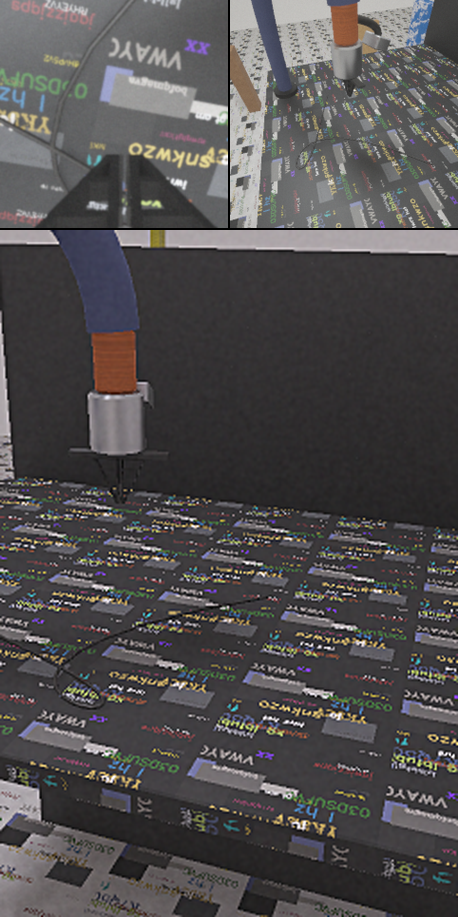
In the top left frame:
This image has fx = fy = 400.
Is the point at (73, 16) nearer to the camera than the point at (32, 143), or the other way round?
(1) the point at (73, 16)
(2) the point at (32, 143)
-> 1
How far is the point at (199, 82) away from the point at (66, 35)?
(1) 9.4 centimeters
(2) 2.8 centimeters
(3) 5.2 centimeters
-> 1
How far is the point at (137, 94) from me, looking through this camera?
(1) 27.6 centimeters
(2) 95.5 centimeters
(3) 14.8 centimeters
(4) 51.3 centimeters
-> 1
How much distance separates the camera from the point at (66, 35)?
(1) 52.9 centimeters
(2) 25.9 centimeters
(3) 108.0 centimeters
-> 2
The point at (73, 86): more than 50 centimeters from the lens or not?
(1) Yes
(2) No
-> 2
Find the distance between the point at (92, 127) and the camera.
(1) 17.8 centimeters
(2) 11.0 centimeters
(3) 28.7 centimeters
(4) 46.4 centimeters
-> 3
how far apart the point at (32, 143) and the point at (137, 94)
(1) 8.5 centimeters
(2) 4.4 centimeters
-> 1
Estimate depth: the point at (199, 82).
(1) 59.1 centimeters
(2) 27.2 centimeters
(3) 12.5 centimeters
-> 2
